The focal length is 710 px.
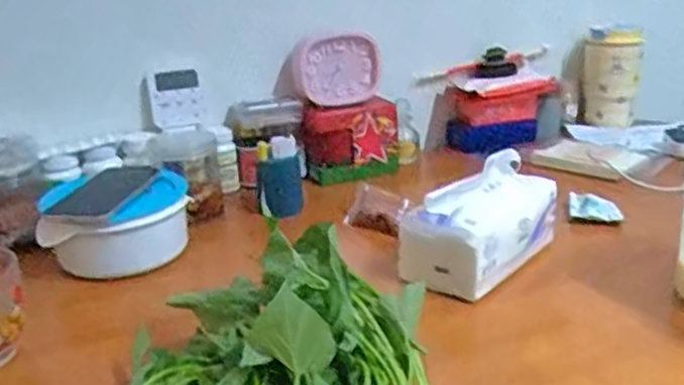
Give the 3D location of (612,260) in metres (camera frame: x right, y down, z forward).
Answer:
(0.283, 0.071, 0.746)

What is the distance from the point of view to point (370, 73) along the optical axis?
1.04m

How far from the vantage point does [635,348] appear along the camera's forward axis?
59.6 cm

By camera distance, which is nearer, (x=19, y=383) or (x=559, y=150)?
(x=19, y=383)

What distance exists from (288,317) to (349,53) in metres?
0.66

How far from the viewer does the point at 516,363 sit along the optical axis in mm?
584

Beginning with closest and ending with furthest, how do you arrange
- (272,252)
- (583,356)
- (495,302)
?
1. (272,252)
2. (583,356)
3. (495,302)

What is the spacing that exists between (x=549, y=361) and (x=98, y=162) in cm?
63.8

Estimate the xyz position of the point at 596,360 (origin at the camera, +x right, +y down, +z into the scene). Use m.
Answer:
(0.209, 0.138, 0.585)

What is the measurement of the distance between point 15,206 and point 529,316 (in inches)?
25.67

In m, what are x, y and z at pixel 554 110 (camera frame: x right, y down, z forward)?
(0.352, -0.136, 1.183)

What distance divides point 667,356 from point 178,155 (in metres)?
0.67

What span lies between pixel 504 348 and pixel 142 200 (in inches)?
16.78

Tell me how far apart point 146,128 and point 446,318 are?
52.5 centimetres

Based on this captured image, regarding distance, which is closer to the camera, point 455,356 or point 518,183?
point 455,356

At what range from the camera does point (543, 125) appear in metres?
1.18

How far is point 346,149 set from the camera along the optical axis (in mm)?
1030

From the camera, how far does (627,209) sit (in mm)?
856

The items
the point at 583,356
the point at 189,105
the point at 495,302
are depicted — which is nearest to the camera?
the point at 583,356

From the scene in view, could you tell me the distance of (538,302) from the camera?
0.68 metres

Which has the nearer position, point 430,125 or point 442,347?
point 442,347

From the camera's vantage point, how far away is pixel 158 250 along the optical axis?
31.15 inches

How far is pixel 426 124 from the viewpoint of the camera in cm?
117.7
